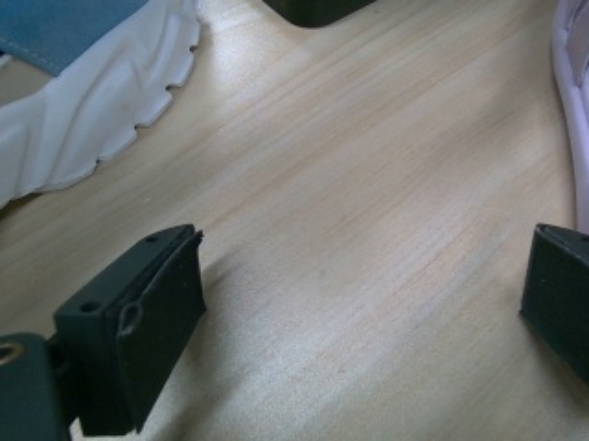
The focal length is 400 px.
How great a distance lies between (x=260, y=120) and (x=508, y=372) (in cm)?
10.2

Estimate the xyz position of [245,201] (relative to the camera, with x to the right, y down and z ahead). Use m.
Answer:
(-0.014, -0.006, 0.118)

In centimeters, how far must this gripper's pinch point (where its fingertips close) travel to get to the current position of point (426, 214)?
2.2

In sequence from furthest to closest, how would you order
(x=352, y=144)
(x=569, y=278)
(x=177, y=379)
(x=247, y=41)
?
(x=247, y=41), (x=352, y=144), (x=177, y=379), (x=569, y=278)

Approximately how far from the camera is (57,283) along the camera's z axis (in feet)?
0.358

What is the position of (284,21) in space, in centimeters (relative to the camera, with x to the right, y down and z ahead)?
(-0.4, -7.8, 15.6)

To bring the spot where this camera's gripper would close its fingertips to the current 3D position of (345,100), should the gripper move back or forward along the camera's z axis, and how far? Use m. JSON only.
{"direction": "forward", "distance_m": 0.022}

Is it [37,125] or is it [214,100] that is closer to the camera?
[37,125]

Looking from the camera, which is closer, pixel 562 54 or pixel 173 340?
pixel 173 340

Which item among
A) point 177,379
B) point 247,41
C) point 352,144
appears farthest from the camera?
point 247,41

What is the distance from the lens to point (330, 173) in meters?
0.121

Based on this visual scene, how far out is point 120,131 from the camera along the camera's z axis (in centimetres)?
12.5

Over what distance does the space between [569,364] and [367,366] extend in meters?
0.042

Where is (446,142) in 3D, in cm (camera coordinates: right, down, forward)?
(4.9, -2.5, 12.4)

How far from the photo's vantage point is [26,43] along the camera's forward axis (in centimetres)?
9.4

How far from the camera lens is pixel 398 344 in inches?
3.79

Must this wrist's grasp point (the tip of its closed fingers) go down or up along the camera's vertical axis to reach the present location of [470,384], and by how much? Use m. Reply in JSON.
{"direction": "down", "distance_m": 0.031}

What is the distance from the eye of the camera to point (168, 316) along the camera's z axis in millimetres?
76

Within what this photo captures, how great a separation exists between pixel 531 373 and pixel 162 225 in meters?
0.103

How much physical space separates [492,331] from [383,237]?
36 mm

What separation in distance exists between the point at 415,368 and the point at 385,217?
0.041m

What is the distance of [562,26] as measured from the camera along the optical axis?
0.135 metres

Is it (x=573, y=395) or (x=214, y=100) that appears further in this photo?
(x=214, y=100)

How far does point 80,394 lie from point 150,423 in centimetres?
3.4

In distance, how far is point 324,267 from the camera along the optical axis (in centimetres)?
10.7

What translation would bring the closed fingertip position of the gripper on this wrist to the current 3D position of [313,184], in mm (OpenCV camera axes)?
(-12, -18, 7)

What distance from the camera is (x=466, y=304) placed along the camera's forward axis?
0.100m
